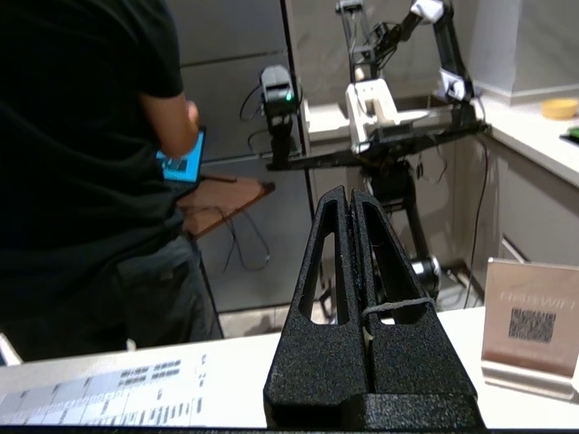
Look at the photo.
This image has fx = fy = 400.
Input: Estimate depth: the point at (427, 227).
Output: It's roughly 1.832 m from the lens.
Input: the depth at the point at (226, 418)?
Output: 0.475 m or so.
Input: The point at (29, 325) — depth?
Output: 0.704 m or so.
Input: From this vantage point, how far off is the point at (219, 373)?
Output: I'd estimate 0.539 m.
